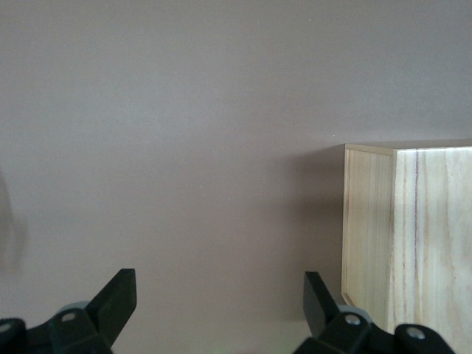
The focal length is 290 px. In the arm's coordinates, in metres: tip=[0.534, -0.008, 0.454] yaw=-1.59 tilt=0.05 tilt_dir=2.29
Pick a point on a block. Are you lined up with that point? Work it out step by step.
Block: pixel (407, 225)
Spot straight below the gripper: (240, 183)
Offset right in the picture ≈ 0.244 m
Offset up in the picture ≈ -0.036 m
Picture right, in the arm's axes = (cos(yaw), sin(yaw)) = (cos(-1.59), sin(-1.59)) = (-0.019, -1.000)
Picture up, in the arm's axes = (-sin(yaw), cos(yaw)) = (1.000, -0.019)
Move = offset right × picture right + offset up × picture up = 0.244 × (-0.019, -1.000) + (-0.036) × (1.000, -0.019) = (-0.041, -0.243) m
Goal = tip + move = (0.534, -0.008) + (-0.041, -0.243) = (0.493, -0.251) m
Length of the move = √((-0.041)² + (-0.243)²) = 0.246 m
Lined up (within 0.02 m)? 0.246 ≥ 0.02, so no
